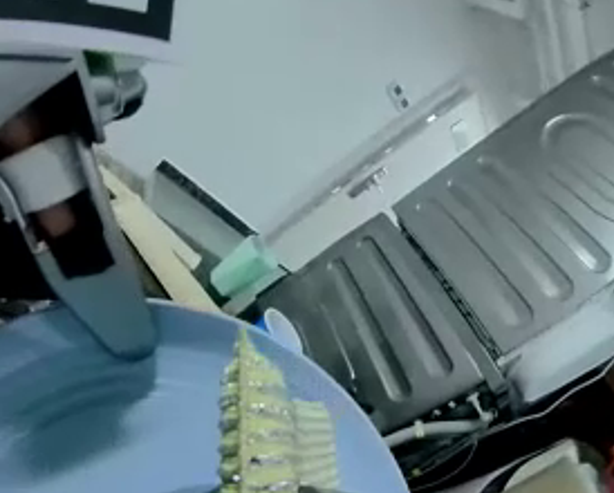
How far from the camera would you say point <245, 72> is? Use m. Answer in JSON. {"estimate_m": 1.915}
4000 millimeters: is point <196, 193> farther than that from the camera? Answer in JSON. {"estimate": false}
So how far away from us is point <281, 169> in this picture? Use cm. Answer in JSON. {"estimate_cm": 238.8}
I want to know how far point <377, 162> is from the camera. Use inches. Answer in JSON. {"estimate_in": 98.4}
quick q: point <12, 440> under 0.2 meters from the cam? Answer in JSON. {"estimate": true}
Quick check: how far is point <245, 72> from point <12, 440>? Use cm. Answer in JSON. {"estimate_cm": 213.0}
